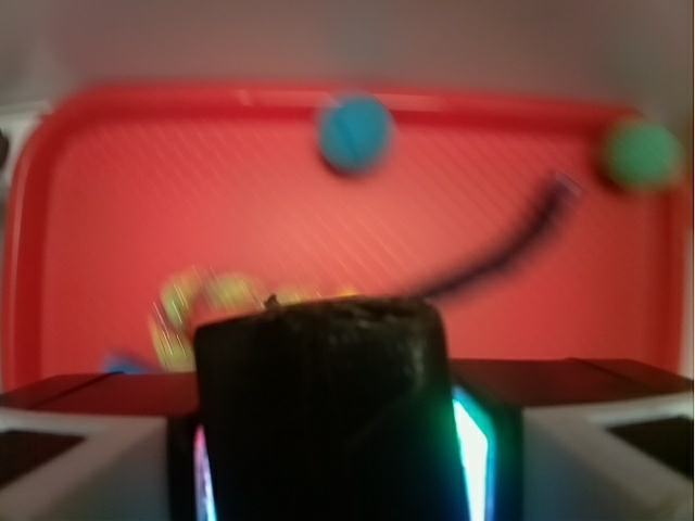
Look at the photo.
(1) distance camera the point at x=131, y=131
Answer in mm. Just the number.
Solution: 206
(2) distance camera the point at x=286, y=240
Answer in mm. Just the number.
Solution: 204
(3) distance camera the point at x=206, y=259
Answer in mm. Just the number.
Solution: 202
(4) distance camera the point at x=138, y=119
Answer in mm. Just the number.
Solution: 205
